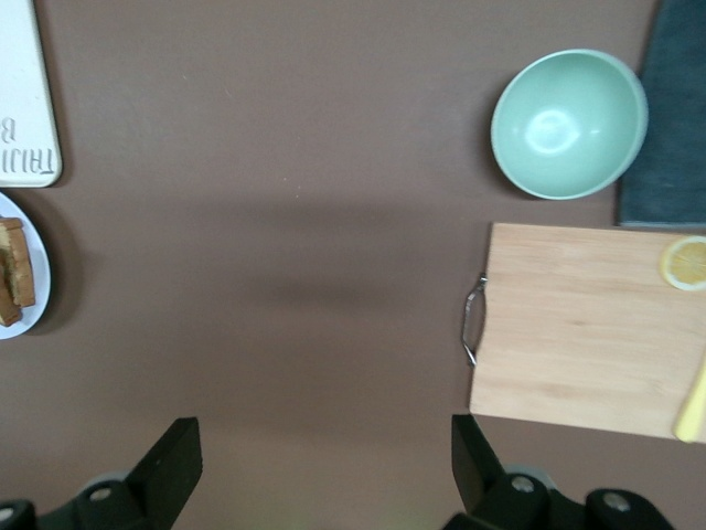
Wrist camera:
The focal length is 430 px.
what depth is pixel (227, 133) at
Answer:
50 cm from the camera.
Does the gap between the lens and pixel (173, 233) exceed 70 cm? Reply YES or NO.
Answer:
NO.
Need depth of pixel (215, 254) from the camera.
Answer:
54 cm, roughly.
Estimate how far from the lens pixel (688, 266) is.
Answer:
It's roughly 44 cm from the lens.
